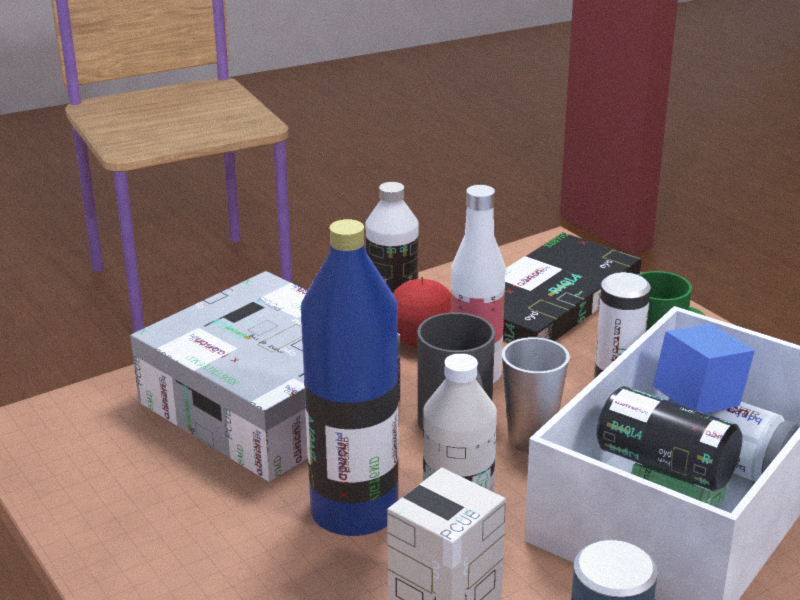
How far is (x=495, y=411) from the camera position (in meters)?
1.219

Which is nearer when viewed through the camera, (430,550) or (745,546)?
(430,550)

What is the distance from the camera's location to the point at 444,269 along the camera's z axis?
173.0cm

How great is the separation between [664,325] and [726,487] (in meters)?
0.187

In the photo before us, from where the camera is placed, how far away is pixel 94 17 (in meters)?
3.090

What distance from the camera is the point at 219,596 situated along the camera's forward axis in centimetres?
118.2

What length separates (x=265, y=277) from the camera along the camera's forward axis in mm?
1525

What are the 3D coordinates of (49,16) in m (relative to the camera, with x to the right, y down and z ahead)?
(-1.156, -0.935, 4.283)

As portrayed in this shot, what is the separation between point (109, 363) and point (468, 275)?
1.747m

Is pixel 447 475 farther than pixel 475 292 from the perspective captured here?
No

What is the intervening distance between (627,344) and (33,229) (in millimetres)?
2525

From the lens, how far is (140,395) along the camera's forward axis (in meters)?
1.448

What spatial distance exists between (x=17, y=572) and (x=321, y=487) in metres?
1.327

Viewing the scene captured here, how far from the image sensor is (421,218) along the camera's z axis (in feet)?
11.958

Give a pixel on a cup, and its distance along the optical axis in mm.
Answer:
(532, 388), 1321 mm

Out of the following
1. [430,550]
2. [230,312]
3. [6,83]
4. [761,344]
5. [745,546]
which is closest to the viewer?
[430,550]

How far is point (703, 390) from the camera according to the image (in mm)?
1272

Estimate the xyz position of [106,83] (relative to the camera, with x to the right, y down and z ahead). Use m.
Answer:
(-1.011, -0.746, 4.472)
